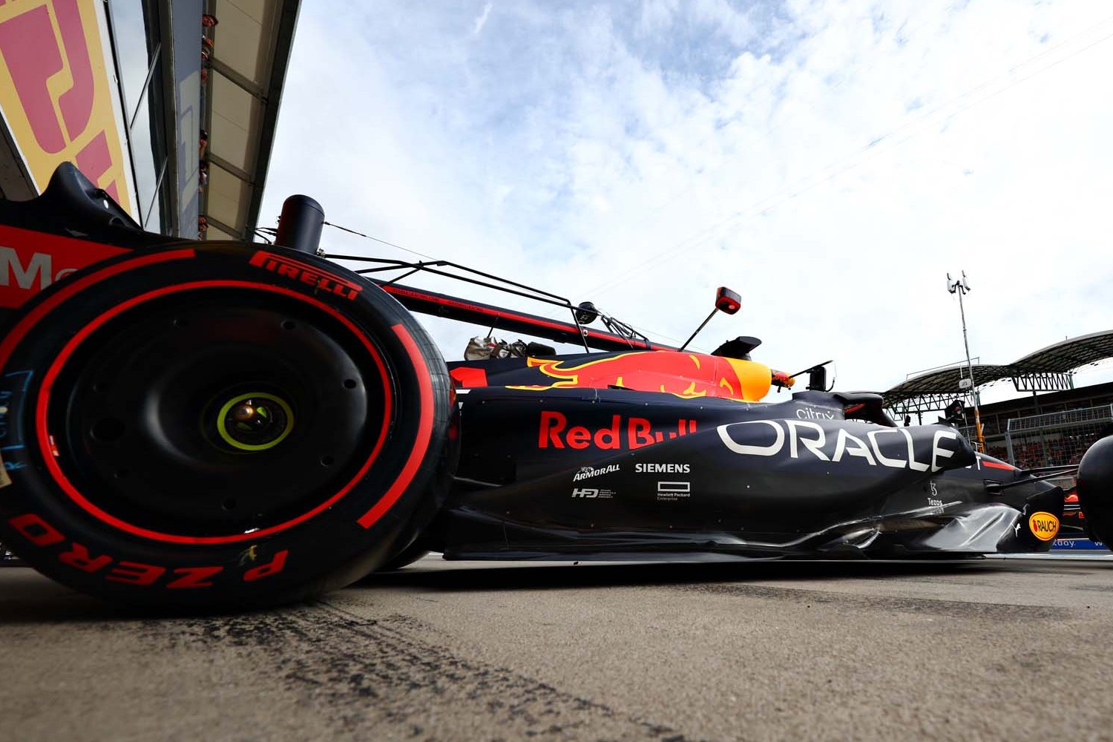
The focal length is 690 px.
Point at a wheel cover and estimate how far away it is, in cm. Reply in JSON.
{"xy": [197, 424], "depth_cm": 102.4}
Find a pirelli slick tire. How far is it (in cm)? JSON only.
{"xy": [208, 427], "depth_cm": 103.0}
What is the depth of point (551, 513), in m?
1.523
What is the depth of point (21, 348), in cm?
95.3
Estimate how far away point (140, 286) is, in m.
1.019
